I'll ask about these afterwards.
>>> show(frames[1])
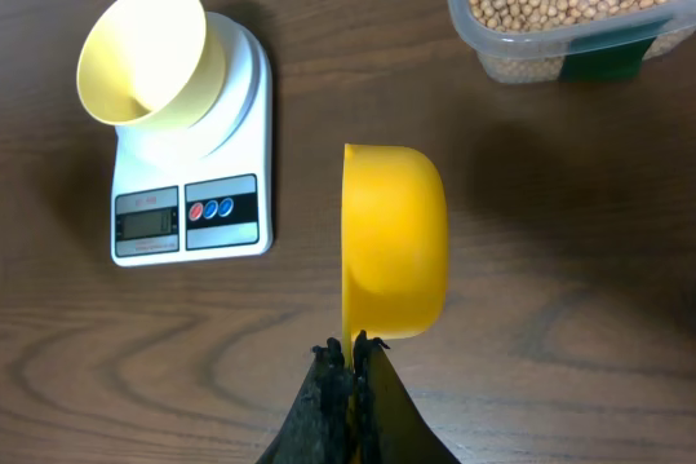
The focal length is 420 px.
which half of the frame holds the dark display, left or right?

left

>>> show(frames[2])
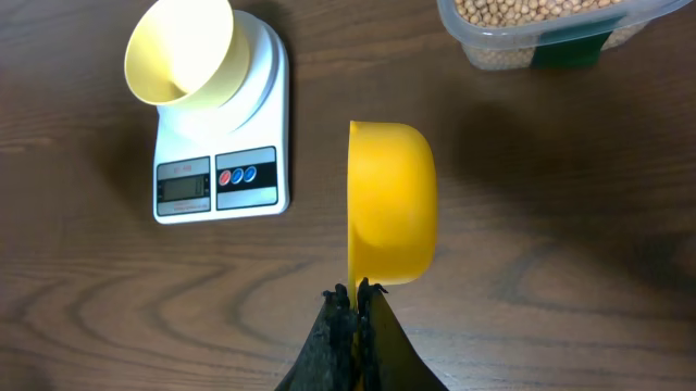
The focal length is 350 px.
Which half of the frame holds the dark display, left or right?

left

